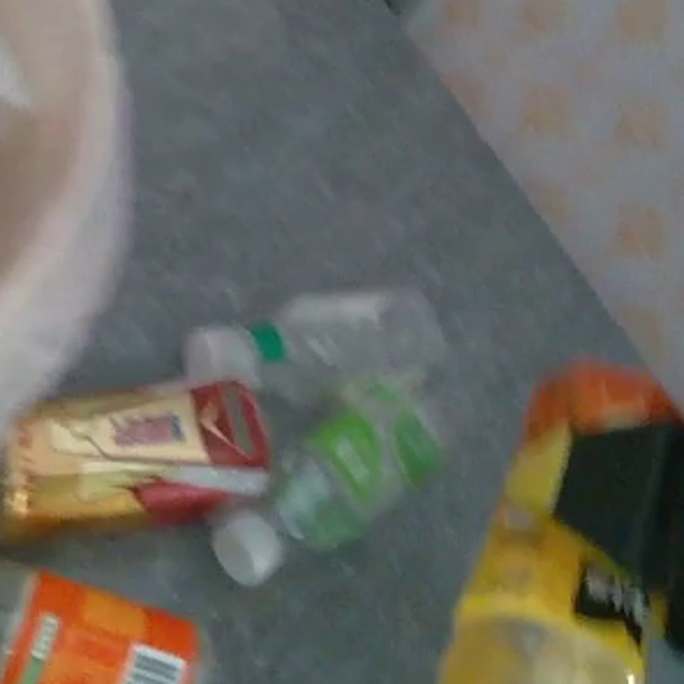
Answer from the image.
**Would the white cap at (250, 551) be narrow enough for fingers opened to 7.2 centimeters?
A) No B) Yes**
B) Yes

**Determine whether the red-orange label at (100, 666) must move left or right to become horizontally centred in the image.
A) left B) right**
B) right

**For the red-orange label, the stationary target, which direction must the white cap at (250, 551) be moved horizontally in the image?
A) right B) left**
B) left

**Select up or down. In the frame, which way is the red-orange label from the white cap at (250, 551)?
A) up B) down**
B) down

